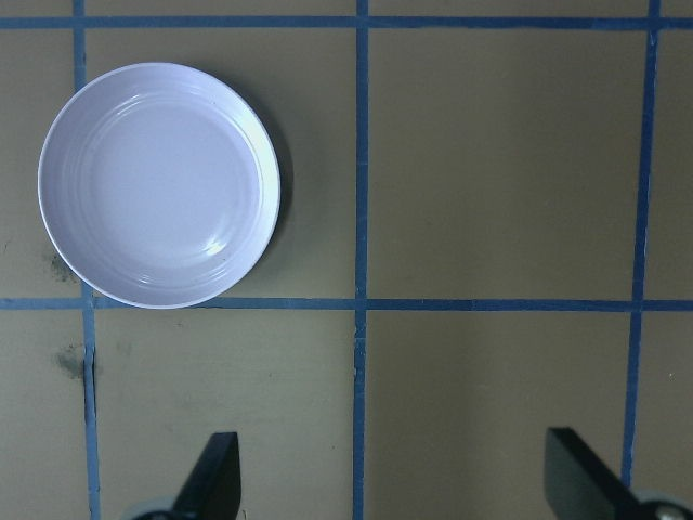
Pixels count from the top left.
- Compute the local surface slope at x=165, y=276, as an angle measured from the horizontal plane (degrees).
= 22
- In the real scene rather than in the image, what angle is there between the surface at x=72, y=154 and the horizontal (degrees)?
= 37
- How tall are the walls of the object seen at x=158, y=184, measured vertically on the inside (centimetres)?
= 2.3
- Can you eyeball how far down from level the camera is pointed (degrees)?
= 85
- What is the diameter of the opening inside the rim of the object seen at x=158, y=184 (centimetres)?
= 18.7
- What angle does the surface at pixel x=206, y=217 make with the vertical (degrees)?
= 90
